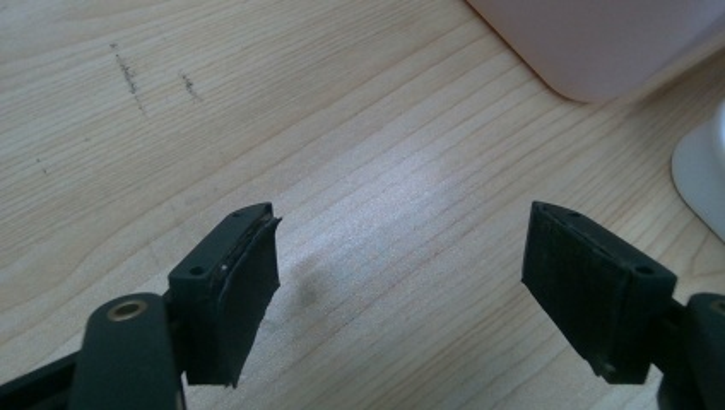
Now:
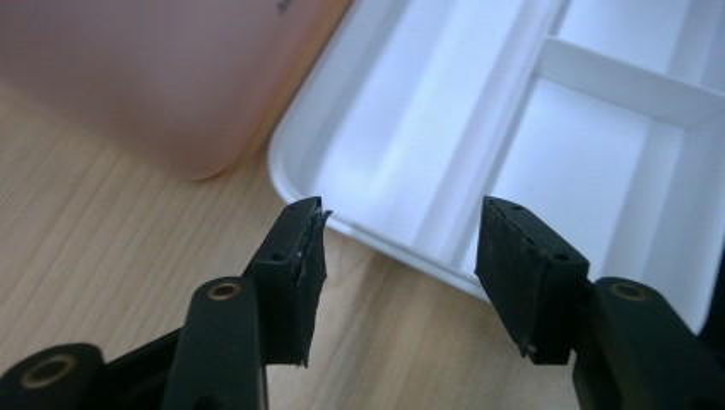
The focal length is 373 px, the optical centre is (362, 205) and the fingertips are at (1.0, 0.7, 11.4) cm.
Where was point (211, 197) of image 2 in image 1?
[569, 120]
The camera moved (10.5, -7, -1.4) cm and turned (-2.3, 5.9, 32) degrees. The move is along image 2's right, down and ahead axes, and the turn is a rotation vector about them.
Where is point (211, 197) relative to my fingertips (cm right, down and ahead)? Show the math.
Match in image 1: (569, 120)
Lens distortion: small
Corrected for the turn = (569, 120) rotated by (2.3, -5.9, -32) degrees = (449, 24)
Shift in x = 449 - 211 = 238 px
Pixels from centre = 449 - 362 = 87 px
Depth = (focal length * move right - pixels from centre * move ahead) / shift = (373 * 10.5 - 87 * (-1.4)) / 238 = (3916.5 - (-121.8)) / 238 = 4038.3 / 238 = 17.0 cm
Right of the camera = (x - centre x) * depth / focal length = (211 - 362) * 17.0 / 373 = -6.9 cm
Down from the camera = (y - centre y) * depth / focal length = (197 - 205) * 17.0 / 373 = -0.4 cm
Offset = (right, down, depth) - fingertips = (-6.9, -0.4, 17.0) - (1.0, 0.7, 11.4) = (-7.9, -1.1, 5.6) cm
Between the fingers? no
